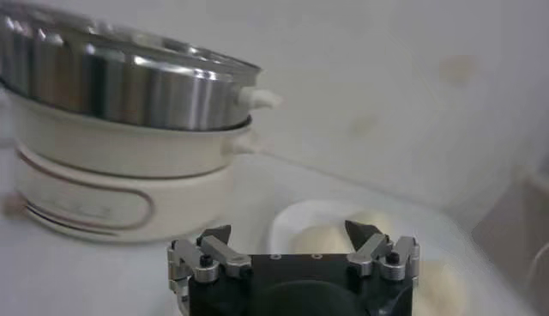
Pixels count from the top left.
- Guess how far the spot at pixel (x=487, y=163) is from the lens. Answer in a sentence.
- The spot at pixel (x=487, y=163) appears at a camera distance of 63.2 cm.
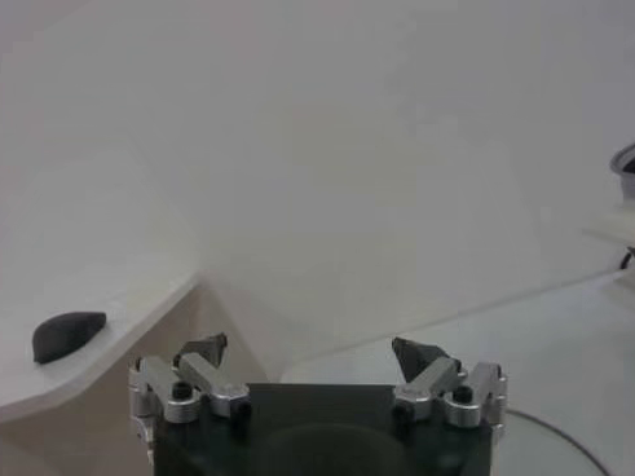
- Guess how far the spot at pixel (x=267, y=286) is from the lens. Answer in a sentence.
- The spot at pixel (x=267, y=286) appears at a camera distance of 68.5 cm.
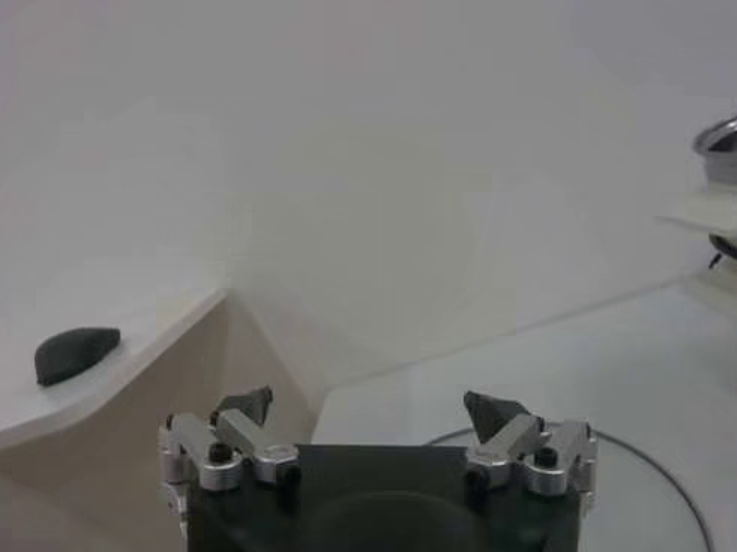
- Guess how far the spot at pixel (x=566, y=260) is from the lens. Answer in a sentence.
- The spot at pixel (x=566, y=260) appears at a camera distance of 65.0 cm.
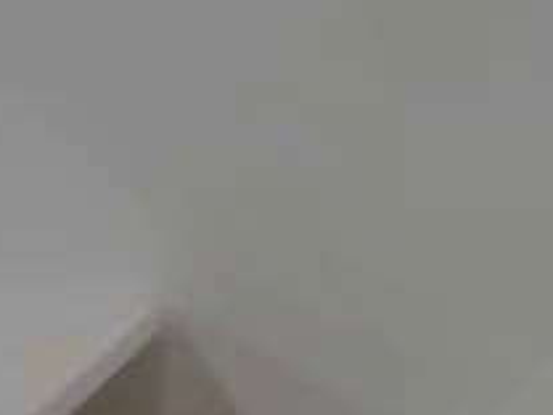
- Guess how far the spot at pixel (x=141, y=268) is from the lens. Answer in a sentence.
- The spot at pixel (x=141, y=268) appears at a camera distance of 70.7 cm.
